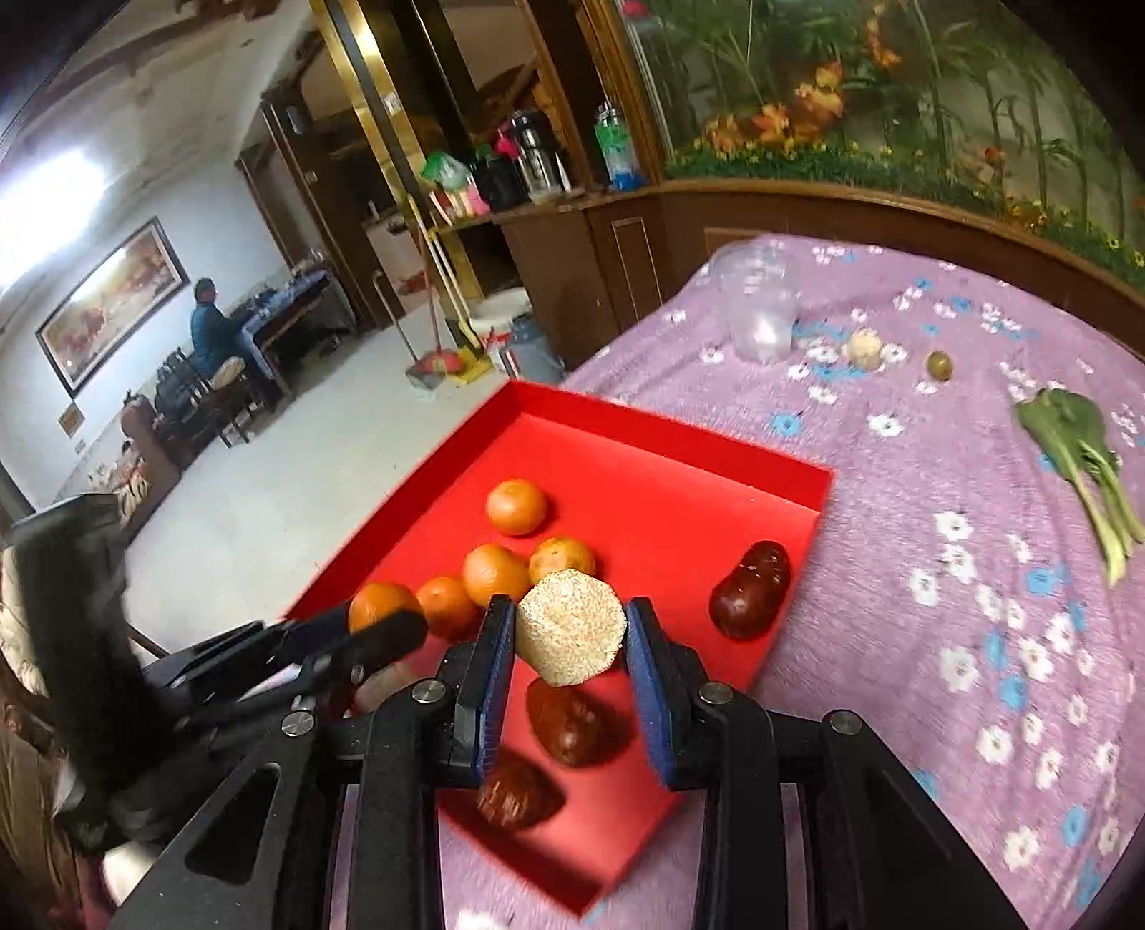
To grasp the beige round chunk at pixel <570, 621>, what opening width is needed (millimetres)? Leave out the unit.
30
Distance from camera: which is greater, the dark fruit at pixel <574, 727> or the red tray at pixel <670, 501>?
red tray
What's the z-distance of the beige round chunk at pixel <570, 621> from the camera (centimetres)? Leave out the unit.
11.3
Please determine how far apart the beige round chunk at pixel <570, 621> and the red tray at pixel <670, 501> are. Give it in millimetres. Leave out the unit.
154
